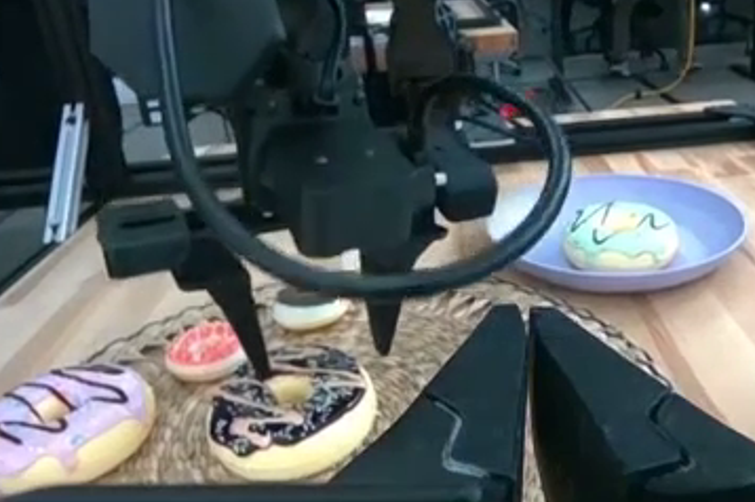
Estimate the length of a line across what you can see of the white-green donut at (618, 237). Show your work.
Actual size ≈ 7.9 cm
Edge pixels: (566, 236), (678, 236)
Size in the image = 678 − 566 = 112 px
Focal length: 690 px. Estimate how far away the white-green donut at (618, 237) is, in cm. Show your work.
Distance = focal length × actual size / size in the image = 690 × 7.9 / 112 = 48.7 cm
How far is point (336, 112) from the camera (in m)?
0.296
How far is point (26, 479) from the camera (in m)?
0.310
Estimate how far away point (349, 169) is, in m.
0.274
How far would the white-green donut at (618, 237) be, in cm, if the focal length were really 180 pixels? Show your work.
Distance = focal length × actual size / size in the image = 180 × 7.9 / 112 = 12.7 cm
